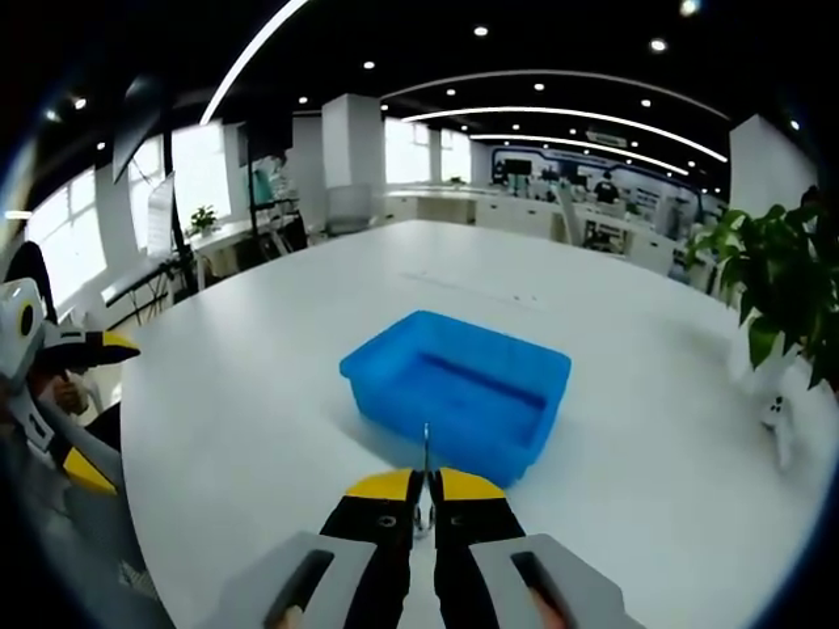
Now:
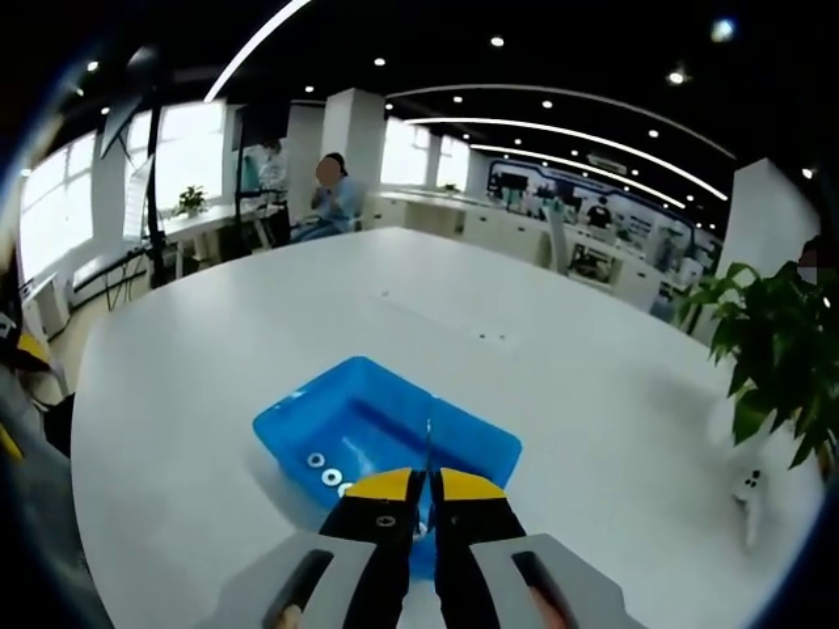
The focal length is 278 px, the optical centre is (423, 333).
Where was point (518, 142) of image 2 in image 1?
[516, 127]
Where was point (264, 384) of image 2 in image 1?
[329, 352]
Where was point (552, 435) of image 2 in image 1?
[592, 368]
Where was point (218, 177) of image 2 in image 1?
[225, 196]
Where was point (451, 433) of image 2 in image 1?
[511, 362]
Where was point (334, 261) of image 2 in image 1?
[366, 252]
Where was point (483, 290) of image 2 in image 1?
[508, 263]
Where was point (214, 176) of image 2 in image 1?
[221, 195]
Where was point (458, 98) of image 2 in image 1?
[451, 91]
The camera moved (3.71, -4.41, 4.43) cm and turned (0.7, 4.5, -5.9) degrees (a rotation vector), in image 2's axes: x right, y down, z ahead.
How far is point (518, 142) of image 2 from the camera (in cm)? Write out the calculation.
Match in image 1: (516, 127)
Lens distortion: too large to triangulate
Depth ≈ 428.9 cm
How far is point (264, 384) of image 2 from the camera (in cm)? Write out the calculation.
Match in image 1: (329, 352)
Lens distortion: too large to triangulate
Depth ≈ 27.3 cm
